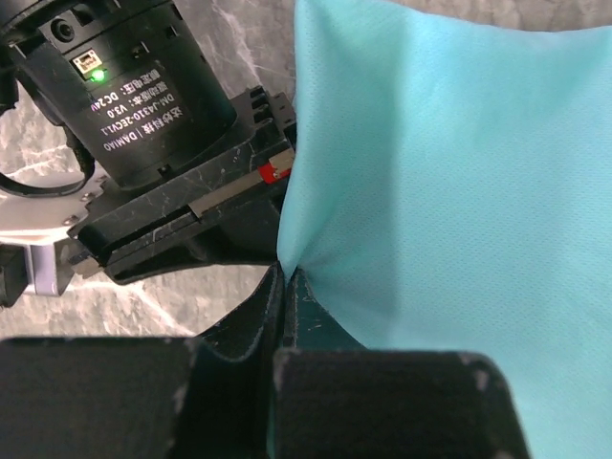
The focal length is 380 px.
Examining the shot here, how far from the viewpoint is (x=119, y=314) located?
0.915ft

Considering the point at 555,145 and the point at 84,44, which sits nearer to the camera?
the point at 84,44

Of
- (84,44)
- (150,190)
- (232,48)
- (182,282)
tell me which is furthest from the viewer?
(182,282)

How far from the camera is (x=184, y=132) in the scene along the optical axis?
0.425 ft

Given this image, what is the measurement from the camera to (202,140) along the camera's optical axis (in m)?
0.13

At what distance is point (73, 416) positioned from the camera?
0.03 m

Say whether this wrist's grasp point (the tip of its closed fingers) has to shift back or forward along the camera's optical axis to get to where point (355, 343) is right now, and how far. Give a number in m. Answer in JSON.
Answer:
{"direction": "back", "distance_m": 0.072}

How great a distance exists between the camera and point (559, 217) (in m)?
0.15

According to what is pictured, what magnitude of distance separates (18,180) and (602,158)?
0.39 meters

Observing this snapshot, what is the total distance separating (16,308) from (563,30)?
428 mm

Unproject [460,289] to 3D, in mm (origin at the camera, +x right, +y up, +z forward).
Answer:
(66, -24, 158)

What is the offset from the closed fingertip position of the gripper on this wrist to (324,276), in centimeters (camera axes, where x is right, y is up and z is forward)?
(1.4, -0.2, 1.1)

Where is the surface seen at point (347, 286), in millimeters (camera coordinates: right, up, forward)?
(18, -23, 161)

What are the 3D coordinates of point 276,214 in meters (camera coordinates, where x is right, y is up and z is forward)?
(-0.012, 0.007, 0.159)

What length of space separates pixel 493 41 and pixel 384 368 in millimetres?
163

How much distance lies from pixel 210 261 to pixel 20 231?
0.08 m

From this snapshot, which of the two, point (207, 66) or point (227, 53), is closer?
point (207, 66)

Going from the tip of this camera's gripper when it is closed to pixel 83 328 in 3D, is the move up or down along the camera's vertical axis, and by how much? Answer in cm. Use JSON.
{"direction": "down", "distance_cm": 5.9}

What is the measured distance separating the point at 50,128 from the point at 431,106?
283mm

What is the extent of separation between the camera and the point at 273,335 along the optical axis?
0.08 meters

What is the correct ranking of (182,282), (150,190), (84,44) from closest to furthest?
(84,44) → (150,190) → (182,282)

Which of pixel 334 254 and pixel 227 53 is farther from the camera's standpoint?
pixel 227 53

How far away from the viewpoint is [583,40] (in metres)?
0.15

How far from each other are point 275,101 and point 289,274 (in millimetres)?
79

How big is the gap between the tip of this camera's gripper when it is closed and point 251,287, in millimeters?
93

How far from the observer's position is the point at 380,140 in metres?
0.16

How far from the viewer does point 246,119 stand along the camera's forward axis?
144 mm
